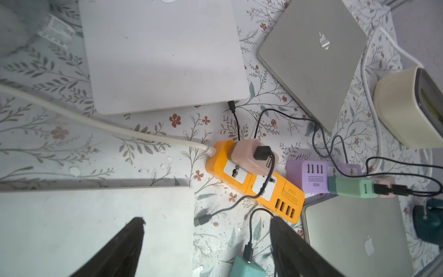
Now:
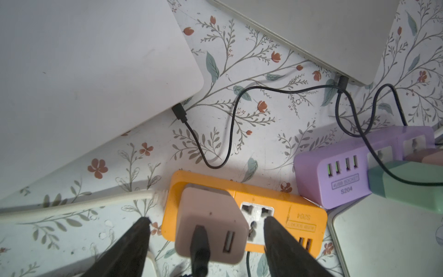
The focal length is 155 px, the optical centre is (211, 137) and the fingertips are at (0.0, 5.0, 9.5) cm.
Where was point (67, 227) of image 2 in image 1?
[143, 151]
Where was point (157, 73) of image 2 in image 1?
[228, 80]
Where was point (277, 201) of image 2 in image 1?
[279, 175]
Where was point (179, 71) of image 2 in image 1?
[238, 84]
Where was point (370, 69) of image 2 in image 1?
[331, 123]
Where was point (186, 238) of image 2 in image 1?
[252, 150]
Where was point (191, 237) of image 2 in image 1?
[254, 151]
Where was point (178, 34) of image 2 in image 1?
[242, 66]
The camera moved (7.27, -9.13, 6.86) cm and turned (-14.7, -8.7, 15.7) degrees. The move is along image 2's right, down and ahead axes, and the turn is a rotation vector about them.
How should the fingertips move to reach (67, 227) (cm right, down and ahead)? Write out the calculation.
In image 1: (143, 151)
Lens distortion: small
With the camera's turn undone = (143, 151) rotated by (14.7, 8.7, -15.7) degrees = (170, 126)
Parallax in x = 170 - 67 = 103 px
Pixels from centre = 170 - 211 = -41 px
Depth = (focal length * move right - pixels from centre * move ahead) / parallax = (155 * 7.27 - (-41) * 6.86) / 103 = (1126.85 - (-281.26)) / 103 = 1408.11 / 103 = 13.7 cm
Right of the camera: about -12.7 cm
Down from the camera: about 7.5 cm
Offset = (right, down, depth) - fingertips = (-12.7, 7.5, 13.7) - (0.0, 5.0, 9.5) = (-12.7, 2.5, 4.2) cm
Between the fingers? no
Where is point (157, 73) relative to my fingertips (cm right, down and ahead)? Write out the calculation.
In image 1: (228, 80)
Lens distortion: small
With the camera's turn undone = (228, 80) rotated by (14.7, 8.7, -15.7) degrees = (231, 21)
Parallax in x = 231 - 157 = 74 px
Pixels from centre = 231 - 211 = 20 px
Depth = (focal length * move right - pixels from centre * move ahead) / parallax = (155 * 7.27 - 20 * 6.86) / 74 = (1126.85 - 137.2) / 74 = 989.65 / 74 = 13.4 cm
Right of the camera: about -4.6 cm
Down from the camera: about -5.2 cm
Offset = (right, down, depth) - fingertips = (-4.6, -5.2, 13.4) - (0.0, 5.0, 9.5) = (-4.6, -10.2, 3.9) cm
Between the fingers? no
